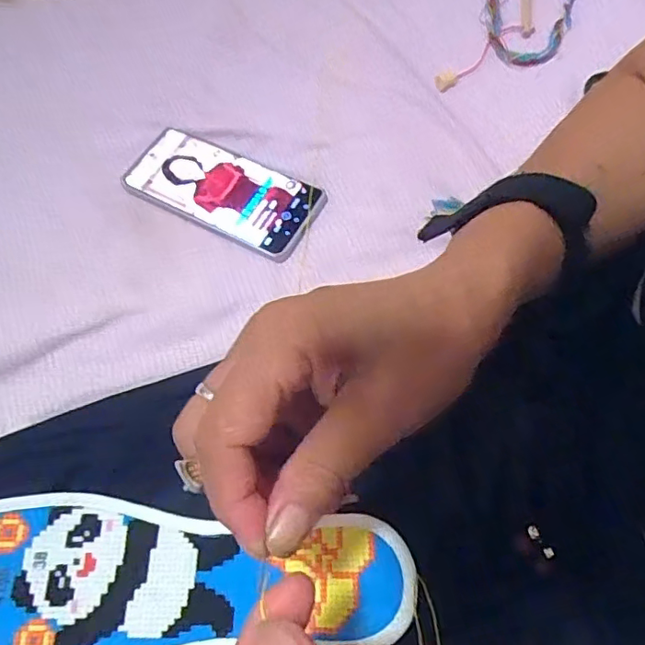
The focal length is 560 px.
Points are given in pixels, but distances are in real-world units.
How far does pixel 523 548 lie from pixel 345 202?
294 millimetres

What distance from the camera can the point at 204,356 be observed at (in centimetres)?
39.7

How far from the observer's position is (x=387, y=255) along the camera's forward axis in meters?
0.43

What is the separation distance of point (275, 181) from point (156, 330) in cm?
15.9

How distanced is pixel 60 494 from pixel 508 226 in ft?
0.79

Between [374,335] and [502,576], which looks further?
[502,576]

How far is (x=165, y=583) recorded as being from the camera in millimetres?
262

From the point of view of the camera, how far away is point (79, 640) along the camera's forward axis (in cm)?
25.3

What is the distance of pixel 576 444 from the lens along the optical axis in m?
0.28

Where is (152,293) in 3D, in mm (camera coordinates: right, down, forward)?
(-132, -22, 431)

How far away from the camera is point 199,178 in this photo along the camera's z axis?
0.47m

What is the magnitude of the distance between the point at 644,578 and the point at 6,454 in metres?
0.35

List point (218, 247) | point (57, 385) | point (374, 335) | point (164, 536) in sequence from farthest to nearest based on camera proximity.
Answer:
point (218, 247)
point (57, 385)
point (164, 536)
point (374, 335)

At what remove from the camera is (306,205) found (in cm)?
45.8

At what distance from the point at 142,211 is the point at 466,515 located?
34.9 centimetres

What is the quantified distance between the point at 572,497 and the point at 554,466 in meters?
0.02

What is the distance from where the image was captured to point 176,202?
1.526 ft

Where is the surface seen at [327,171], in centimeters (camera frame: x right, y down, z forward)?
(0.4, -12.9, 47.5)

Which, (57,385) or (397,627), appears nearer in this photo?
(397,627)

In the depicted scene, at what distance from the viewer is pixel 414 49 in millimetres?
765

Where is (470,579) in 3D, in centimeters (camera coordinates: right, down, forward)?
(7.3, 12.6, 27.6)

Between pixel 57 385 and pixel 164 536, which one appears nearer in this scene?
pixel 164 536

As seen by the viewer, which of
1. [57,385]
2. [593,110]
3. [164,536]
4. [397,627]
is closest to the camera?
[397,627]
